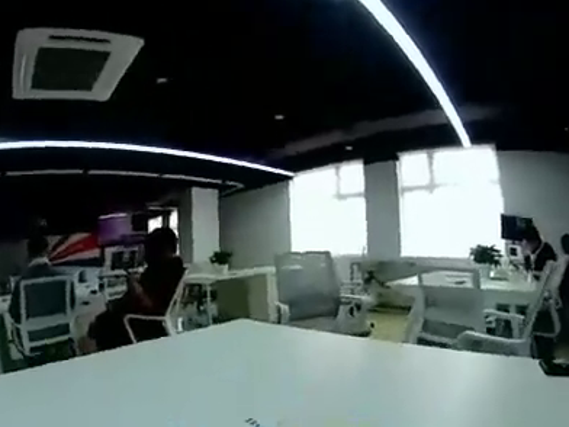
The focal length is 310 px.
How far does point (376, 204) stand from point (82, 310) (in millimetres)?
4026

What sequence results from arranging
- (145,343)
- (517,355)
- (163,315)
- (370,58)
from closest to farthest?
(145,343) → (517,355) → (163,315) → (370,58)

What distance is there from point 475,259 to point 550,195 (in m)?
2.105

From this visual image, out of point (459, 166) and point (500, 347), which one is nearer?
point (500, 347)

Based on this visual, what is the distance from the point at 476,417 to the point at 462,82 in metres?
3.230

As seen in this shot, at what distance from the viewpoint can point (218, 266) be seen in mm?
4404

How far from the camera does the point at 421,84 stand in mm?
2695

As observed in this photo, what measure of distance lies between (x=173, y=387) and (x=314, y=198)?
473.3 cm

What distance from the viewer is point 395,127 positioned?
3.772m

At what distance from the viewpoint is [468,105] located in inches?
118.14

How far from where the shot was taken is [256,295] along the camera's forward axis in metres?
4.292

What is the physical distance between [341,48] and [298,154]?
8.230 feet

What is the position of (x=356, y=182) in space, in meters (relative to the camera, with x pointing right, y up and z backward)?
(1.121, 0.524, -4.763)

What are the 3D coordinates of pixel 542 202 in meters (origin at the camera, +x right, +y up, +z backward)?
(3.554, 0.447, -3.186)

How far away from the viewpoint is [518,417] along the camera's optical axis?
10.66 inches

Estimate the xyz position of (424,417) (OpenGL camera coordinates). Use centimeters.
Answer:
(20.7, -28.4, -33.4)

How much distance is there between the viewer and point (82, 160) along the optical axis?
3757 mm

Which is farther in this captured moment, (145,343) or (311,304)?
(311,304)

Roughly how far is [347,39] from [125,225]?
8.495 ft

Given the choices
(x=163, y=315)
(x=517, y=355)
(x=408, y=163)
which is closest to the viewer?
(x=517, y=355)

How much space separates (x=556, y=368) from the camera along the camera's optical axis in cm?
37.3

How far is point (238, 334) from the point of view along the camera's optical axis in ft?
2.826

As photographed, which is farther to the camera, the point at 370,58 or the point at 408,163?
the point at 408,163
